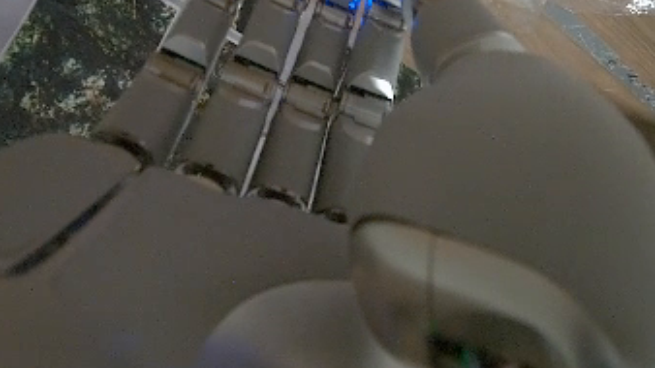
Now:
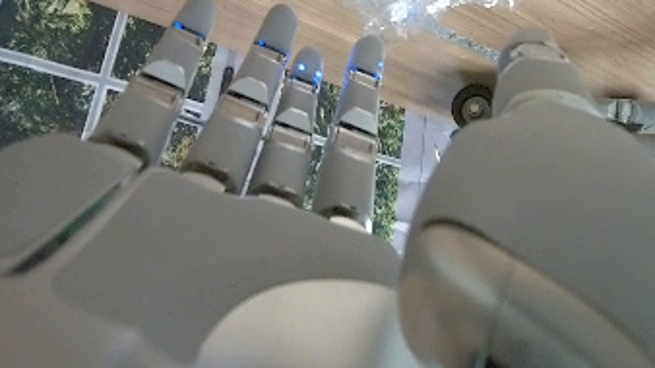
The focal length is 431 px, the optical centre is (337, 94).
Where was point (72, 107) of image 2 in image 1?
[147, 26]
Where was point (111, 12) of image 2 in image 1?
out of view
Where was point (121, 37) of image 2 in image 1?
out of view
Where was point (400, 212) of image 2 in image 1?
hidden
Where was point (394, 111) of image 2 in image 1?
hidden
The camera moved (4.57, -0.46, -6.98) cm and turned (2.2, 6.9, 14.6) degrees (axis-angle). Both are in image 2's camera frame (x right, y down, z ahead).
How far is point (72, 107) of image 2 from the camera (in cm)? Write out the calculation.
Same point in image 1: (147, 26)
Lens distortion: small
Corrected for the turn = (147, 26) rotated by (-2.2, -6.9, -14.6) degrees = (73, 99)
Shift in y = 99 − 107 = -8 px, too small to triangulate
Depth by eye ≈ 48.2 cm
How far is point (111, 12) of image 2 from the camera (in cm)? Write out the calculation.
Same point in image 1: out of view, so can't triangulate
Depth by eye ≈ 51.5 cm
